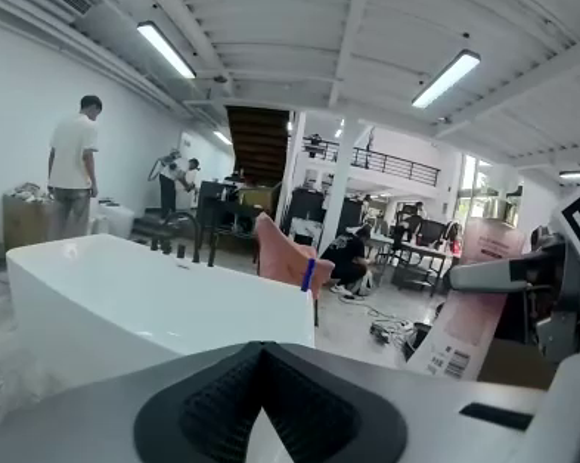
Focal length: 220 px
Which of the spot at x=272, y=40 and the spot at x=185, y=121 is the camera farther from? Tell me briefly.
=> I think the spot at x=185, y=121.
Estimate how far from the lens the spot at x=90, y=274 is. Give it in m. Tell me briefly.
=> 0.74 m from the camera.
Is it the spot at x=208, y=30 or the spot at x=222, y=211 that's farther from the camera? Tell me briefly.
=> Probably the spot at x=222, y=211.
I'm wondering how far the spot at x=208, y=30 is from the spot at x=222, y=211. Give it in m. Tell me briefly.
=> Straight line: 2.75 m.
So how far is the spot at x=272, y=40 from the spot at x=185, y=121? Give it in m. Tell me briefly.
=> About 3.45 m apart.
which one closer to camera, the spot at x=347, y=270 or the spot at x=123, y=338? Tell me briefly.
=> The spot at x=123, y=338, I think.
How much is the distance from the spot at x=90, y=274 to the spot at x=123, y=338? Give it in m. Tell me briefly.
=> Best guess: 0.44 m.
